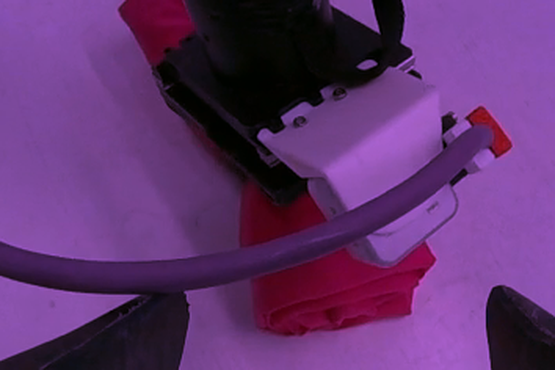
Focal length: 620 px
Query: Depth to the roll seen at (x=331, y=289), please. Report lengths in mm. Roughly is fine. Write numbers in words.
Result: three hundred millimetres
